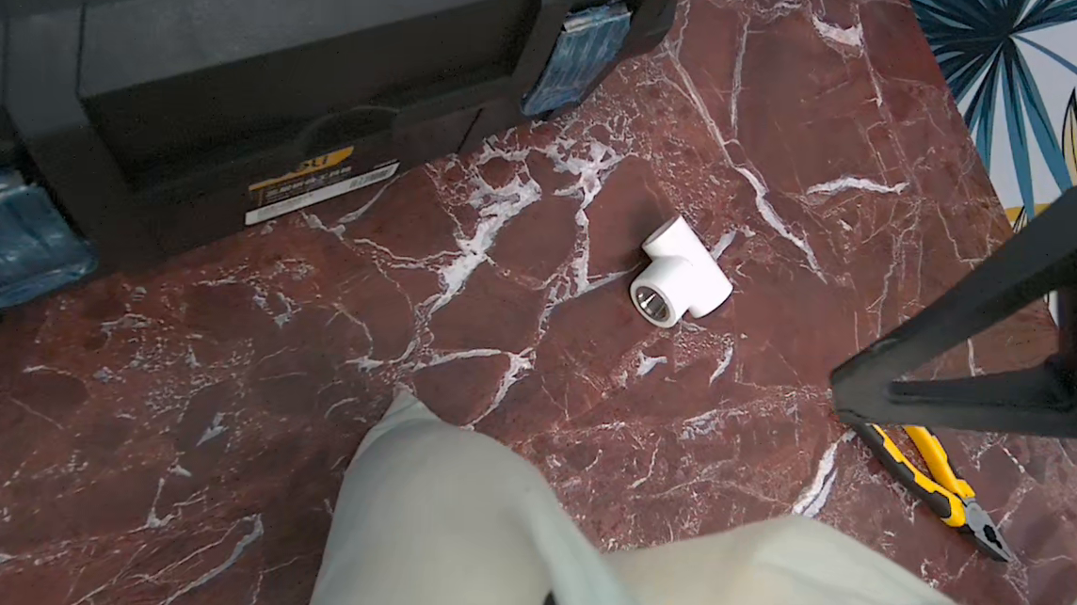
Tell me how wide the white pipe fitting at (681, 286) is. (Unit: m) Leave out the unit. 0.060
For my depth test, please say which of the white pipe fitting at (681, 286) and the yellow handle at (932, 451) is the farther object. yellow handle
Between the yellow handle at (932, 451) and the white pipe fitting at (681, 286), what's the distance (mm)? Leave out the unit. 261
